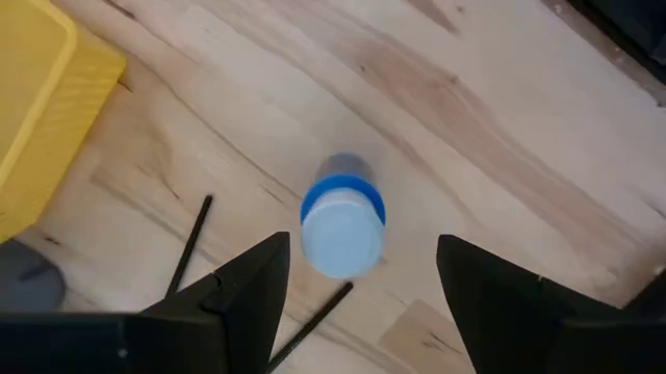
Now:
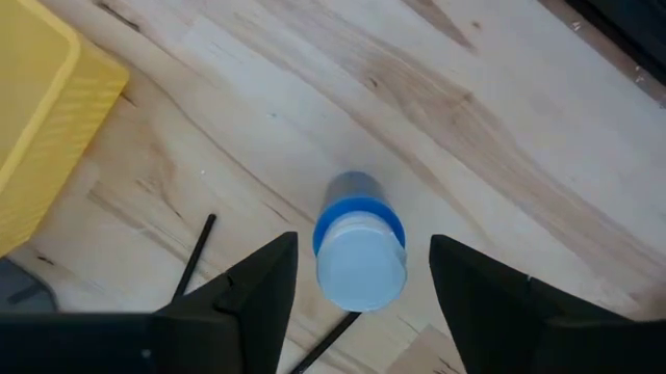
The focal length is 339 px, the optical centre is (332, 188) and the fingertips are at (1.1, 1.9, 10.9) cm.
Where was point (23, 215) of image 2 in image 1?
[29, 198]
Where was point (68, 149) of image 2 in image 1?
[69, 133]
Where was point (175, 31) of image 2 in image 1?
[169, 19]
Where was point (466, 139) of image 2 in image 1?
[452, 121]
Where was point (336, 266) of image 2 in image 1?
[320, 237]
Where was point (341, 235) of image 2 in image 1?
[325, 208]
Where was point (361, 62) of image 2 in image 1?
[349, 47]
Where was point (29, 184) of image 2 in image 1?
[34, 168]
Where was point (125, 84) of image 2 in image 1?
[122, 71]
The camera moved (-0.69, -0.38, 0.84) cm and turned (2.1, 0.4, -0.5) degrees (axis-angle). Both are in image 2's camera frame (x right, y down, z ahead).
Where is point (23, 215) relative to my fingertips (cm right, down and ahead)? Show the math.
Match in image 1: (29, 198)
Lens distortion: small
With the camera's turn undone = (29, 198) rotated by (-2.1, -0.4, 0.5) degrees = (24, 208)
Parallax in y = 208 - 215 = -7 px, too small to triangulate
Depth ≈ 17.5 cm
Right of the camera ≈ -16.2 cm
Down from the camera ≈ 1.4 cm
From the fingertips = (right, down, depth) - fingertips = (-16.2, 1.4, 17.5) - (1.1, 1.9, 10.9) = (-17.3, -0.5, 6.6) cm
Between the fingers? no
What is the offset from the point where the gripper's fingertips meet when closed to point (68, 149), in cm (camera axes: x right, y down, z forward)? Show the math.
Match in image 1: (69, 133)
Lens distortion: small
With the camera's turn undone = (69, 133) rotated by (-2.1, -0.4, 0.5) degrees = (67, 143)
Parallax in y = 143 - 149 = -6 px, too small to triangulate
Depth ≈ 17.4 cm
Right of the camera ≈ -13.8 cm
Down from the camera ≈ -2.1 cm
From the fingertips = (right, down, depth) - fingertips = (-13.8, -2.1, 17.4) - (1.1, 1.9, 10.9) = (-14.9, -4.0, 6.5) cm
Between the fingers? no
